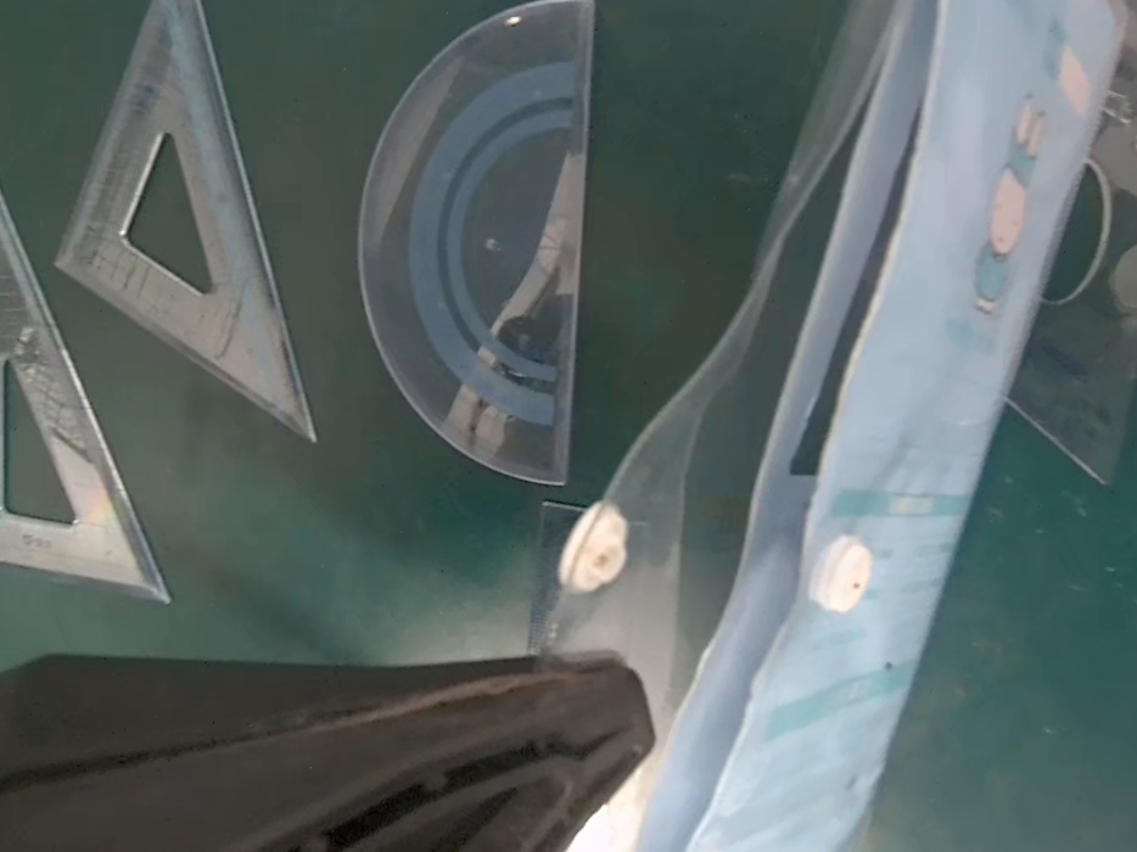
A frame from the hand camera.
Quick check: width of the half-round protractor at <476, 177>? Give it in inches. 2.3 in wide.
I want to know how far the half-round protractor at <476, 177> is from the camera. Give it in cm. Looks like 20.0 cm.
